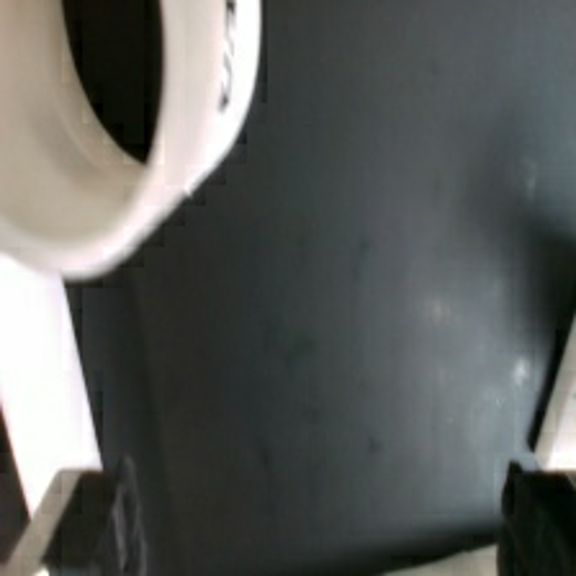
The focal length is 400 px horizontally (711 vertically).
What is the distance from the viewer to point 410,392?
0.734 feet

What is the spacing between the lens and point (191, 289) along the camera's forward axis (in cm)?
20.4

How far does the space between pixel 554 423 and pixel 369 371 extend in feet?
0.358

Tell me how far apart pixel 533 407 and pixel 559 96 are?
9.7cm

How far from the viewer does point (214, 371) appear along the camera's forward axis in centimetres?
21.4

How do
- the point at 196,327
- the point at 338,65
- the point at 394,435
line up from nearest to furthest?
the point at 338,65
the point at 196,327
the point at 394,435

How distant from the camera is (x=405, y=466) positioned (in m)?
0.234

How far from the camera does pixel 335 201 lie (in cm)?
19.9

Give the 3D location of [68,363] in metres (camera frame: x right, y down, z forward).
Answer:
(-0.114, 0.023, 0.208)

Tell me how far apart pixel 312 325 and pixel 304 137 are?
0.055 metres

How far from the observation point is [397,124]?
194 millimetres

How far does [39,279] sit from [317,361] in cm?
13.9

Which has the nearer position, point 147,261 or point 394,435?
point 147,261

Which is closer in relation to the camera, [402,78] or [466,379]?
[402,78]

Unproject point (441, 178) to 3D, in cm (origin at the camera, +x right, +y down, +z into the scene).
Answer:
(7.3, -2.9, 20.0)

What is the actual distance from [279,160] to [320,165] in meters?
0.020

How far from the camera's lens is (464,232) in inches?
8.14

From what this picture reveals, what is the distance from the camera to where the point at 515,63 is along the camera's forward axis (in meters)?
0.191

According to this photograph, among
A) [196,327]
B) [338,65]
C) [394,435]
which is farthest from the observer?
[394,435]

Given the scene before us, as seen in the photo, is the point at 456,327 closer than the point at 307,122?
No

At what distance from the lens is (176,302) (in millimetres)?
205

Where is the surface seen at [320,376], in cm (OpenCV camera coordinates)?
(1.5, 2.8, 21.9)

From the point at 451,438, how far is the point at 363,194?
9.8cm
